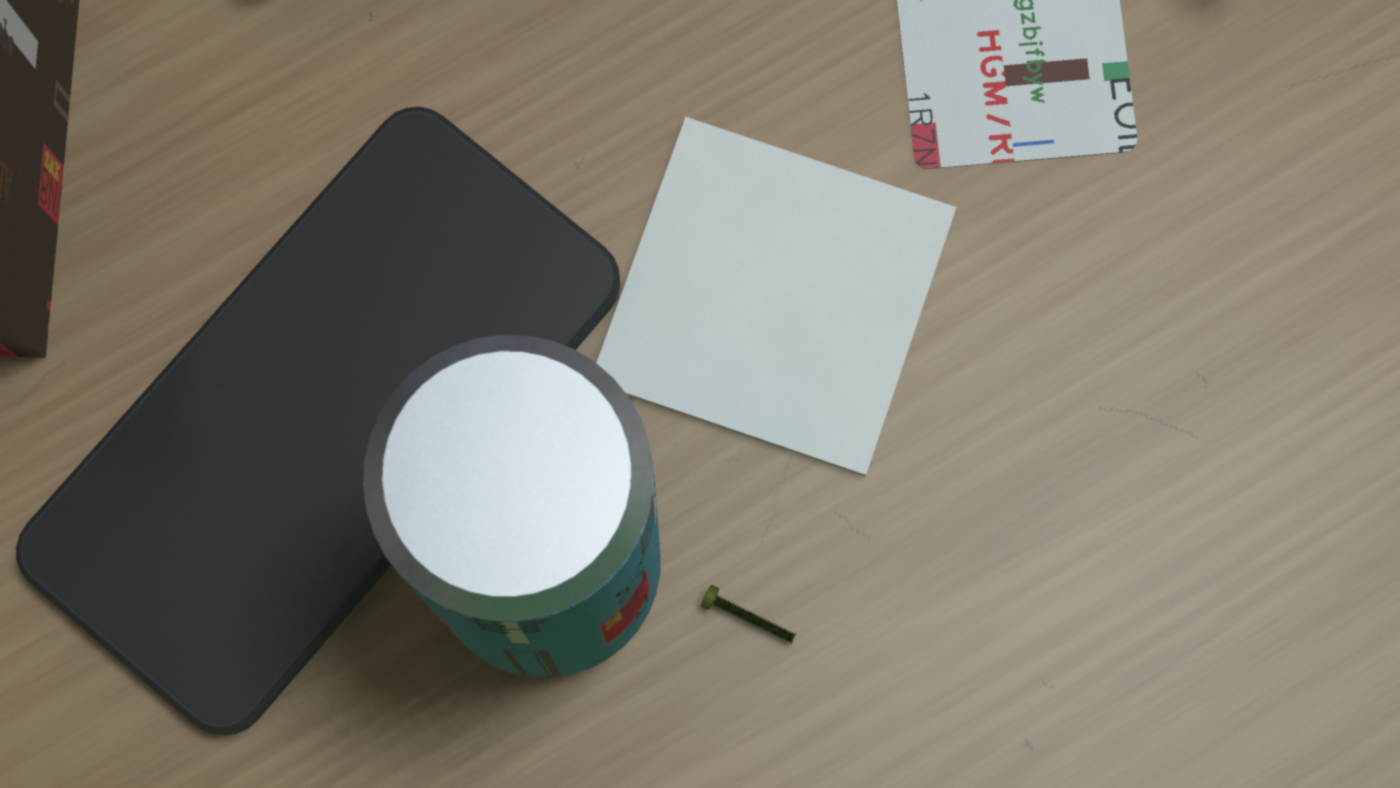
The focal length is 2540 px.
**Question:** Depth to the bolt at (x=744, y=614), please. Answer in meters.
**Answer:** 0.585 meters

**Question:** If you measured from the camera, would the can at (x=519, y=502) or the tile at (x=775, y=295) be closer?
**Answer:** The can

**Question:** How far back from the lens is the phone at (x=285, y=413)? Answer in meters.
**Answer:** 0.589 meters

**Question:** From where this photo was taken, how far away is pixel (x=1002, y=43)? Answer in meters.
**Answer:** 0.615 meters

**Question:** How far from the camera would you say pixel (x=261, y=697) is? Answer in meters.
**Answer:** 0.577 meters

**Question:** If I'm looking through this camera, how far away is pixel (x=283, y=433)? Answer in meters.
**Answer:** 0.588 meters

